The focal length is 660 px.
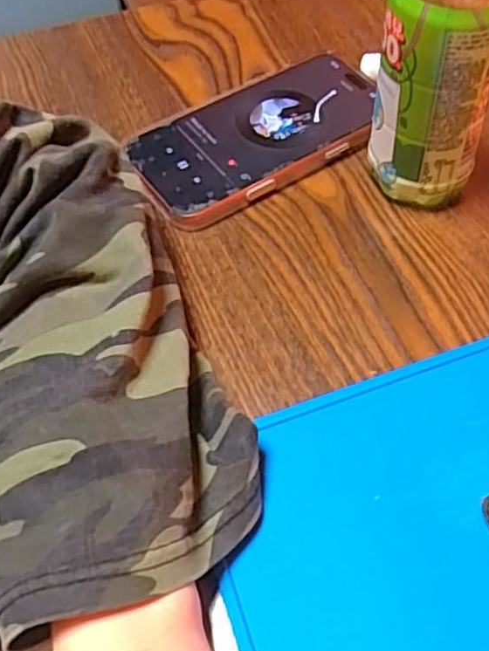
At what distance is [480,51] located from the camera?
11.48 inches

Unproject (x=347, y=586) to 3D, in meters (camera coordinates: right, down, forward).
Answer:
(0.043, 0.107, 0.270)

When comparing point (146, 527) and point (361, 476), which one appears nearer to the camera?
point (146, 527)

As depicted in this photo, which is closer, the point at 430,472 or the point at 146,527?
the point at 146,527

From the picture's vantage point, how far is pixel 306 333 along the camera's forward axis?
338 millimetres

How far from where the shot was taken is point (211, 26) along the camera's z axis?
1.628 feet

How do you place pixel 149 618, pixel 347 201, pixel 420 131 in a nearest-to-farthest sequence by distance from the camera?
1. pixel 149 618
2. pixel 420 131
3. pixel 347 201

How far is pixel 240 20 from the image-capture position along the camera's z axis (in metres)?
0.499

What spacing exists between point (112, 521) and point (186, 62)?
1.135ft

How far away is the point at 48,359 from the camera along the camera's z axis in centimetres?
27.7

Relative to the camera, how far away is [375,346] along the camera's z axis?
1.084ft

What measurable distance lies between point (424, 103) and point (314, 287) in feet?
0.361

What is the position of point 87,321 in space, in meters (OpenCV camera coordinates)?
(-0.062, -0.002, 0.284)

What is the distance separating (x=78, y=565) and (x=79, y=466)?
0.035 metres

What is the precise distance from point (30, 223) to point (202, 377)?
0.099 m

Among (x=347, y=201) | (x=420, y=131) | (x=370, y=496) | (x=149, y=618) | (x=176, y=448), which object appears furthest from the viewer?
(x=347, y=201)

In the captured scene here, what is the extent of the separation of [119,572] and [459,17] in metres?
0.263

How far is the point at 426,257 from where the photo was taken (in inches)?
14.25

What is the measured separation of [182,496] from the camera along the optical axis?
10.01 inches

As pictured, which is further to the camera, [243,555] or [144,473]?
[243,555]

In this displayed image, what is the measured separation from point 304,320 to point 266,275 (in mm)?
36

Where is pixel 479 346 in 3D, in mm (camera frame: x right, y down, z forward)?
(120, 11, 323)

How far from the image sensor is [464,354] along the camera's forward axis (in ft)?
1.050
